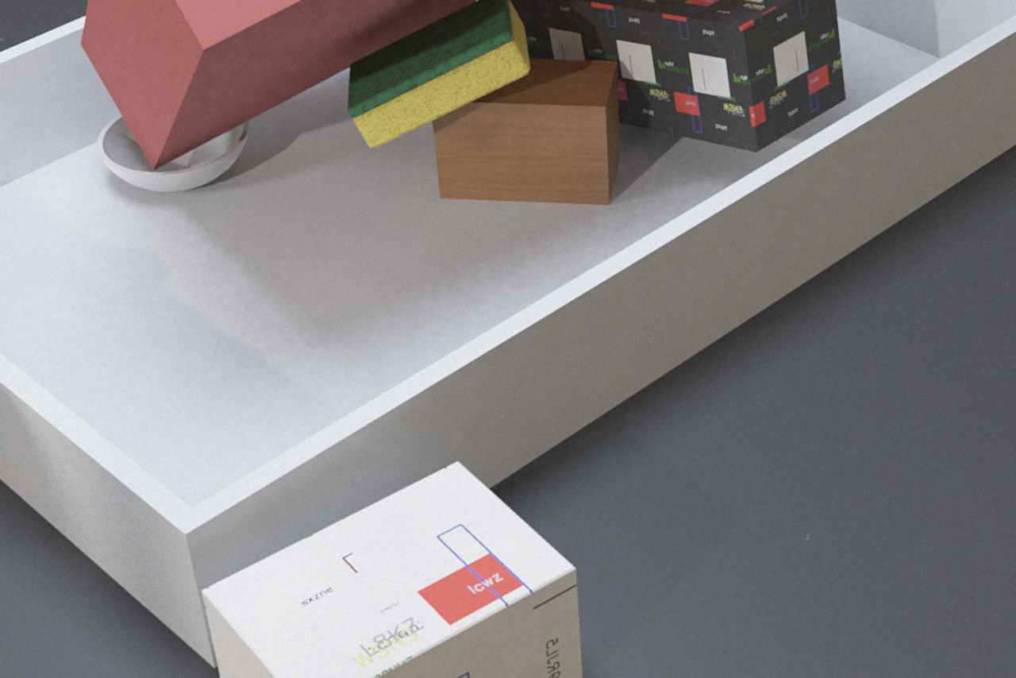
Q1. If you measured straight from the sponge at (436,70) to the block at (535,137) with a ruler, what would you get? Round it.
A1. Somewhere around 0.07 meters.

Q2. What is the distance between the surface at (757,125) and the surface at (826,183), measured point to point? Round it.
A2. Straight line: 0.06 meters.

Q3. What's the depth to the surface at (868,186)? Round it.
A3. Approximately 1.00 meters.

